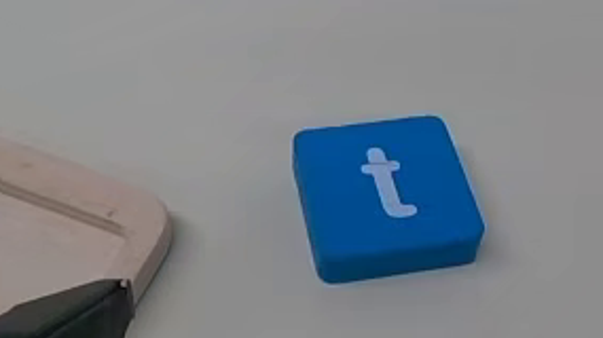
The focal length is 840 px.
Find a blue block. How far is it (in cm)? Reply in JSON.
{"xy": [390, 208], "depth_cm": 16.1}
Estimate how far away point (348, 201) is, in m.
0.161
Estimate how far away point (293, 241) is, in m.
0.169
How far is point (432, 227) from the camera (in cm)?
16.0
